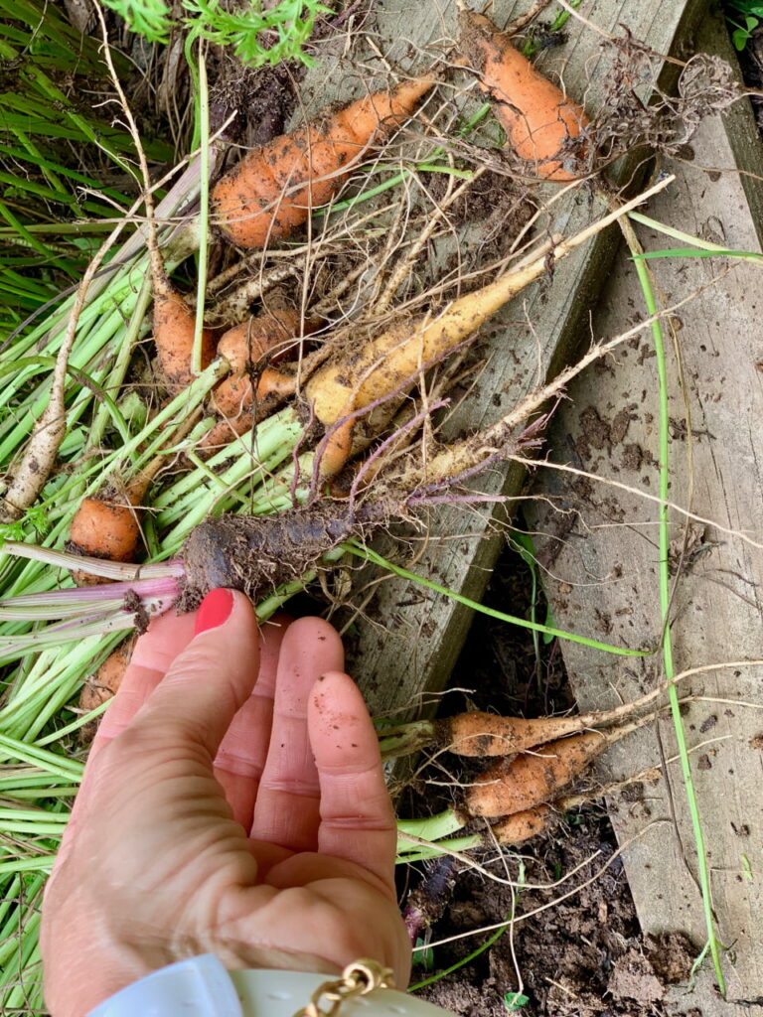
**How far into the scene is the thin carrot root @ (429, 338), counting from the camera?**
32.3 centimetres.

**how far away is the green stem @ (667, 603) from the camera in this shot**
32.4 centimetres.

**Work out how far the thin carrot root @ (429, 338) is from the green stem @ (667, 603).**
11.5 centimetres.

**please estimate depth for the point at (546, 539)**
37.2 centimetres.

**Is the orange carrot @ (306, 166) less than 20 centimetres from the camera?**
No.

**how far away is the orange carrot @ (306, 166) from the point at (760, 10)**
17.1 centimetres.

